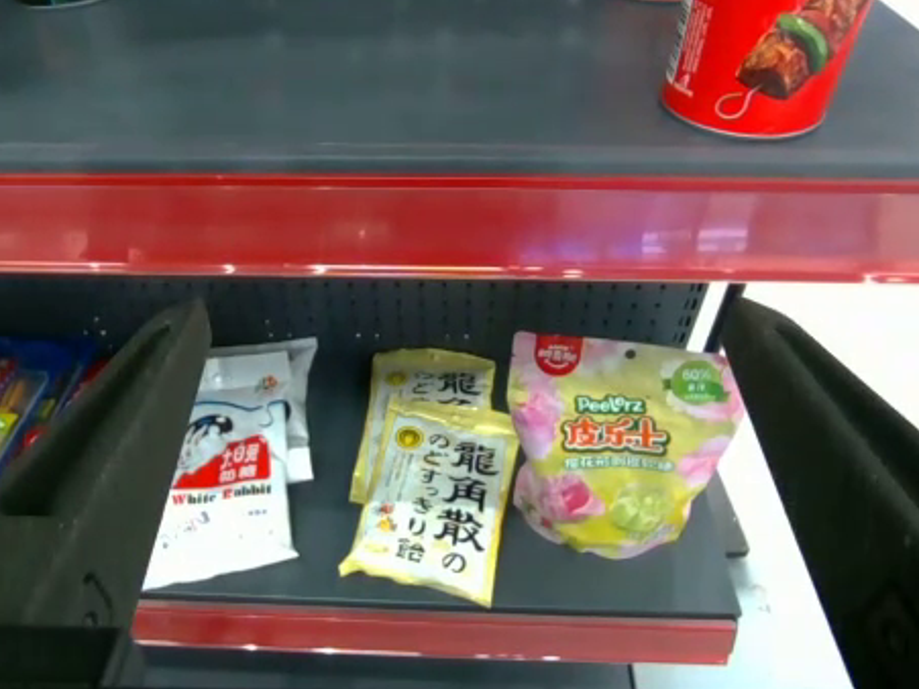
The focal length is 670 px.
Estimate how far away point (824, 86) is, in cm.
25.7
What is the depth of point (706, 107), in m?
0.27
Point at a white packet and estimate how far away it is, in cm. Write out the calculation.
Position in the image: (225, 520)
Edges: (211, 389), (220, 573)
Size in pixels = √((220 − 211)² + (573 − 389)²) = 184 px
Real size ≈ 17.6 cm
Distance = focal length × real size ÷ size in pixels = 670 × 17.6 ÷ 184 = 64.1 cm
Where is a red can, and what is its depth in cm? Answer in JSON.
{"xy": [769, 29], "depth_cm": 24.1}
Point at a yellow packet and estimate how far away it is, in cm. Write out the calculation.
Position in the image: (447, 453)
Edges: (373, 484), (503, 511)
Size in pixels = √((503 − 373)² + (511 − 484)²) = 133 px
Real size ≈ 12.1 cm
Distance = focal length × real size ÷ size in pixels = 670 × 12.1 ÷ 133 = 61.0 cm
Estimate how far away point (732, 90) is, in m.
0.26
